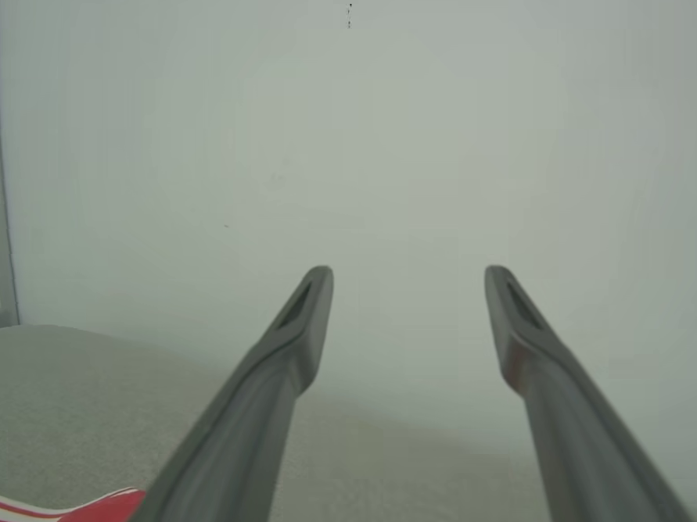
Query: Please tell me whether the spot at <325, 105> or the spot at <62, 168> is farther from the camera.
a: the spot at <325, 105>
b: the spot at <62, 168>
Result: b
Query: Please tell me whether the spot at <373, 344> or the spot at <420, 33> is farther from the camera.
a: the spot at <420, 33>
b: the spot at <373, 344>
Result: b
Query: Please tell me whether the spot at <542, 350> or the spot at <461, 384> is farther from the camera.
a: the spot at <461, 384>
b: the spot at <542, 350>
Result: a
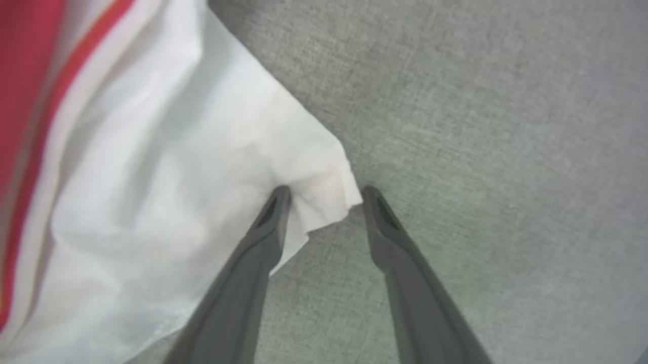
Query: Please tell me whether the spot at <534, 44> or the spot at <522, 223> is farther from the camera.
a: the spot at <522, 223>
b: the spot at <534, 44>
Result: a
